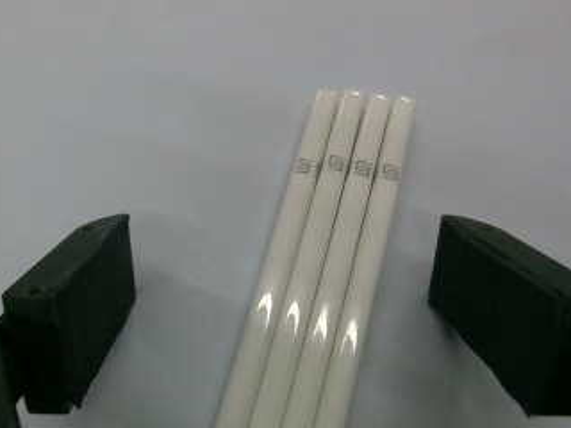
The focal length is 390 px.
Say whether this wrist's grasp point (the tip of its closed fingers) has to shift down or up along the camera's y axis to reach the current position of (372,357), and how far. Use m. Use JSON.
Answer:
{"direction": "down", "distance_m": 0.029}

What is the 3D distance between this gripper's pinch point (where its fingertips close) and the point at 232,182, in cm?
2.2

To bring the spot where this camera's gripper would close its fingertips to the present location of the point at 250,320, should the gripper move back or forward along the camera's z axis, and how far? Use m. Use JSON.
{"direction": "back", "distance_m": 0.019}

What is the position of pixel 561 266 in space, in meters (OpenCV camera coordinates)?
(0.046, 0.009, 0.070)

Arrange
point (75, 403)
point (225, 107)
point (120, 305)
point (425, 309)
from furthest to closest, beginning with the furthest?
point (225, 107) → point (425, 309) → point (120, 305) → point (75, 403)

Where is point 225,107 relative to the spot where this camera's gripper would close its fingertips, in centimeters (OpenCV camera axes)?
(-1.9, -4.2, 1.7)

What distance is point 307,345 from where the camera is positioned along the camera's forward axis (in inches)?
3.60

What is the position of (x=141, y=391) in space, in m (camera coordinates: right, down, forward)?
(-0.034, 0.042, 0.088)

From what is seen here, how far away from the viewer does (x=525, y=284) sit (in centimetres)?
6.7

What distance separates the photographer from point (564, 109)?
14.2 centimetres

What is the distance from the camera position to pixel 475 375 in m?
0.097

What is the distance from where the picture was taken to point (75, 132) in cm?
12.1

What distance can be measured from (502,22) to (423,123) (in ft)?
0.220

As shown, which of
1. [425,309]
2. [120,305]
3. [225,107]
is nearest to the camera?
[120,305]

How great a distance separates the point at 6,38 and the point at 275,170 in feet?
0.390

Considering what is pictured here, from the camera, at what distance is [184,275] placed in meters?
0.102

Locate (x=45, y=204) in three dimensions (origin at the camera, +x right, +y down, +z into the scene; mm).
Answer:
(-71, -3, 108)

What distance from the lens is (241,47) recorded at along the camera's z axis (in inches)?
5.66

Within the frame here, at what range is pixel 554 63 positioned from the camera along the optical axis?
152 millimetres

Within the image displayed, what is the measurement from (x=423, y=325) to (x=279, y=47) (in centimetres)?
10.7

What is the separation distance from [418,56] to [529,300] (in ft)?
0.361

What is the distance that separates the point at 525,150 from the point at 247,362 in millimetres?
110

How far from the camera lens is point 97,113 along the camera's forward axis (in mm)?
125

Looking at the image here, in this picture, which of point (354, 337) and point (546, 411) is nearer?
point (546, 411)

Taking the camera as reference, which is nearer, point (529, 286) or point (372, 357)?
point (529, 286)

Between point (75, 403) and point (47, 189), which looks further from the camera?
point (47, 189)

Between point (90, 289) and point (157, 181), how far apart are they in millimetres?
54
